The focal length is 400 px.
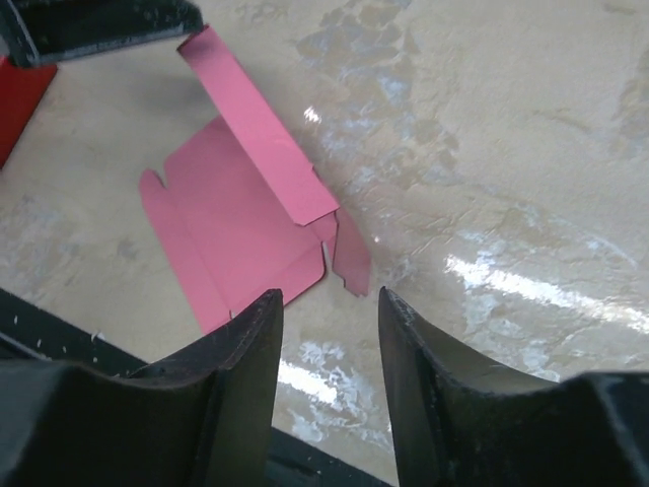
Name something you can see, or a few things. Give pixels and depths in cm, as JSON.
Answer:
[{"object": "paper box", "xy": [238, 228], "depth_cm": 28.9}]

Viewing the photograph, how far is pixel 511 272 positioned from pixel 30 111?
457 mm

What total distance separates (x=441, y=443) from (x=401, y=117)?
243mm

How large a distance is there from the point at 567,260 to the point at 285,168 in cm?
16.2

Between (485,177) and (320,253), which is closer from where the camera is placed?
(485,177)

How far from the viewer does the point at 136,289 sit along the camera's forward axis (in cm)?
30.5

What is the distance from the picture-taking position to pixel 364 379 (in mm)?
239

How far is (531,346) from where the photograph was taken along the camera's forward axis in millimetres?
215

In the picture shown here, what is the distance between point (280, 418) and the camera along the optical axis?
0.816ft

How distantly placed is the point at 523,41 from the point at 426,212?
5.12 inches

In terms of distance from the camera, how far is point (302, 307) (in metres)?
0.261

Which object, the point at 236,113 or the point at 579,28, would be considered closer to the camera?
the point at 236,113

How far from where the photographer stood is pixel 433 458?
64 mm

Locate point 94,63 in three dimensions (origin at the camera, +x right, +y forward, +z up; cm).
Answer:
(-23.1, 38.2, 18.1)

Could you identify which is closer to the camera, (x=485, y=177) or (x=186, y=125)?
(x=485, y=177)

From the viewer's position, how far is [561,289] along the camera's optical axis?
217 millimetres

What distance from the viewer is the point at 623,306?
206mm

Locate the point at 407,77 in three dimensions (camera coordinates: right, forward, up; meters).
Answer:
(0.052, 0.275, 0.119)
